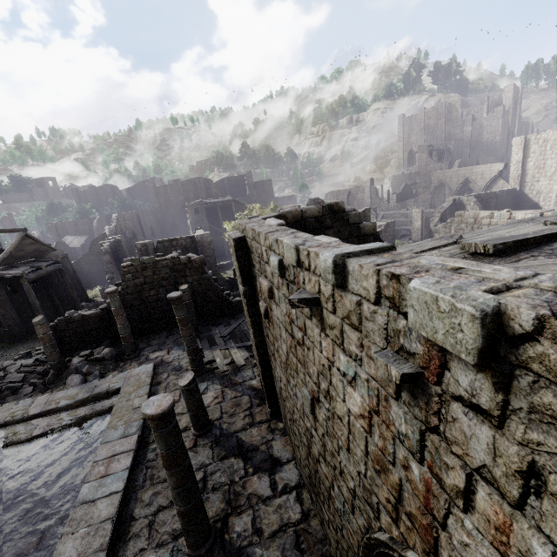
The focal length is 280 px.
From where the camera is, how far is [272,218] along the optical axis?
6.98 meters

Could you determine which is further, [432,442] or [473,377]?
[432,442]

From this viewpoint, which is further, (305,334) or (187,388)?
(187,388)

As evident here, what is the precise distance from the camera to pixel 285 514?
6.97 metres

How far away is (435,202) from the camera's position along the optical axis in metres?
46.4

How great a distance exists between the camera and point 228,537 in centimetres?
664

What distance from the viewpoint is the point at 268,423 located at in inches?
383

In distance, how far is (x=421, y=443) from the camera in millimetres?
2223

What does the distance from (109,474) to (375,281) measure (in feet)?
32.9

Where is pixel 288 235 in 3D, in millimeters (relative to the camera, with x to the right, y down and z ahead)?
(191, -823, 5320)

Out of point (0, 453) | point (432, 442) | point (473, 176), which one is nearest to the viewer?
point (432, 442)

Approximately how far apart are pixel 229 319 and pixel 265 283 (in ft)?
41.4

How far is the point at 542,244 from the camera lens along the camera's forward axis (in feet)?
14.8

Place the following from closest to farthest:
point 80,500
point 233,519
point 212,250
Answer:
1. point 233,519
2. point 80,500
3. point 212,250

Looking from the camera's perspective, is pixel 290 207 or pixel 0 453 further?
pixel 0 453

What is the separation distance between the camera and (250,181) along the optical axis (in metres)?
60.0

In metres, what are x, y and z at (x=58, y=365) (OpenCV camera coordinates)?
(-11.24, 4.43, 14.24)

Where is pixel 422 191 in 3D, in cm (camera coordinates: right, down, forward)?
(2959, -1797, 5722)

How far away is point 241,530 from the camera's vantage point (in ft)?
22.1

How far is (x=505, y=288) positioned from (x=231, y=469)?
913 centimetres

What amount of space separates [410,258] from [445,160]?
239 ft

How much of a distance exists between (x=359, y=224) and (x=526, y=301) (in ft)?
27.1

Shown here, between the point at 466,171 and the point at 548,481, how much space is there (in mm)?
50425
